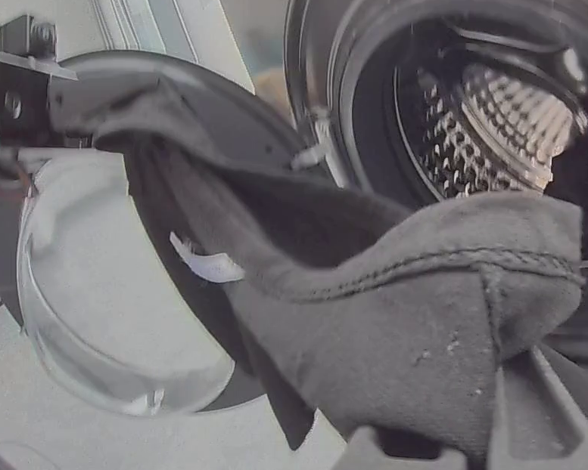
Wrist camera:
Along the camera's viewing axis, the spot at 399,33 is 25.8 cm out.
Along the camera's viewing axis, the spot at 440,148 is 46.2 cm out.
Along the camera's viewing axis, the spot at 390,75 is 35.4 cm out.
Along the camera's viewing axis, the spot at 339,38 is 30.7 cm out.
Along the camera's viewing axis, the spot at 272,60 is 40.7 cm out.
